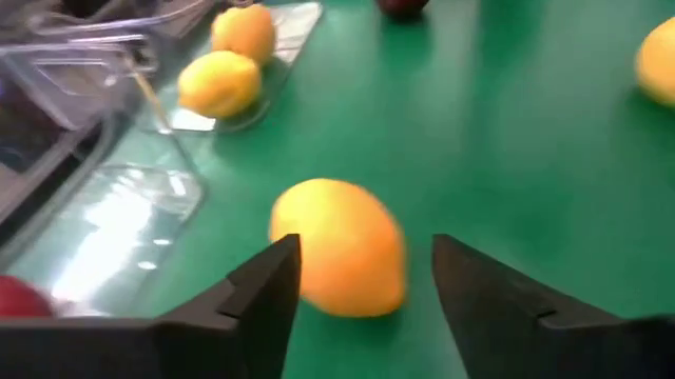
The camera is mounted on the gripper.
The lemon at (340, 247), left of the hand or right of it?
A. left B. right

A

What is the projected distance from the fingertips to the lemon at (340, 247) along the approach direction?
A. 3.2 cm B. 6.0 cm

A

